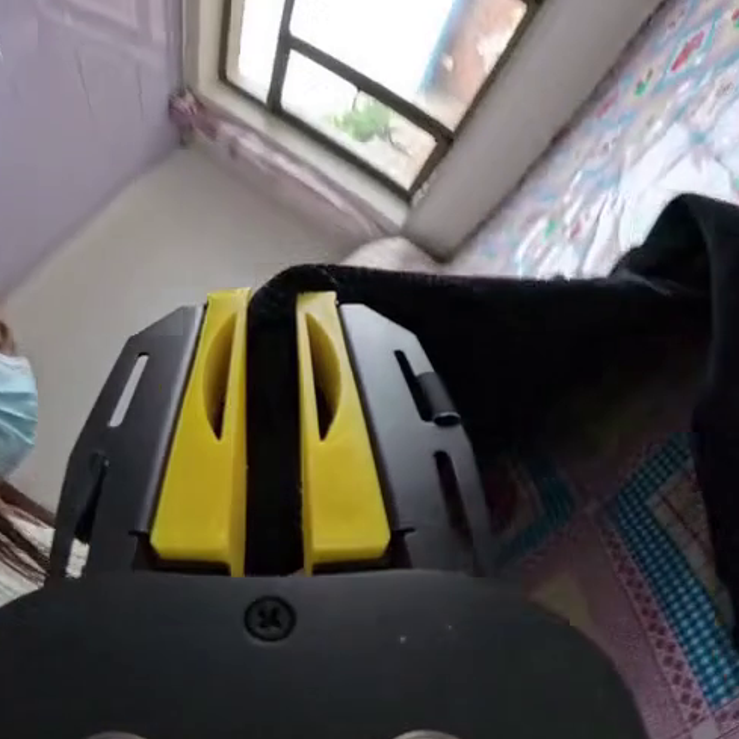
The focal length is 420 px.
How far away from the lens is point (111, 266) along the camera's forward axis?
111.07 inches

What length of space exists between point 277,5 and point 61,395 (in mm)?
3133

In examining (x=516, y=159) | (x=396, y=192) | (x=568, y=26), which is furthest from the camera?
(x=396, y=192)

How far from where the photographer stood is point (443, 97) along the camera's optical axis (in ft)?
7.413

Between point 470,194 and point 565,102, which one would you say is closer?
point 565,102

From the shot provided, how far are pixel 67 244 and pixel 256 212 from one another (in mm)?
1636

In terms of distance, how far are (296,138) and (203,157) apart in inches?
39.32

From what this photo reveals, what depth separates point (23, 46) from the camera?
129.0cm

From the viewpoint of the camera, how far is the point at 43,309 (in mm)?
2604

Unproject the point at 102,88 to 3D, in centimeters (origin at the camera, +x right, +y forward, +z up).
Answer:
(-171.8, 201.3, 183.8)

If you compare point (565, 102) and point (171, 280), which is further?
point (171, 280)

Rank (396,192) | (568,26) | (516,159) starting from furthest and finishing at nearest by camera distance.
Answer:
1. (396,192)
2. (516,159)
3. (568,26)

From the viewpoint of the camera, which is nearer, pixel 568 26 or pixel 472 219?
pixel 568 26

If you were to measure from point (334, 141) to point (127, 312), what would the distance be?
2.027m

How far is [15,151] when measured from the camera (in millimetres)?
1755

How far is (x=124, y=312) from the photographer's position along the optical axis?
2.756 m

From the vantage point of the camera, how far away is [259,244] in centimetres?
309.5

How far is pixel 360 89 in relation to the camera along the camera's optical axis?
243.5 centimetres

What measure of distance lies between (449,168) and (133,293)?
2407 millimetres

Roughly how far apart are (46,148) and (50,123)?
198 millimetres

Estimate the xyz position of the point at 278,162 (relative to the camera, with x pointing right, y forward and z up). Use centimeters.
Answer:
(-63.8, 284.8, 152.9)

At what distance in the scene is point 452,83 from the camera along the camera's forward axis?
2153mm

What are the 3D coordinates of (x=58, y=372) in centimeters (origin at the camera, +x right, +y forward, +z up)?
(-221.4, 252.7, -9.4)
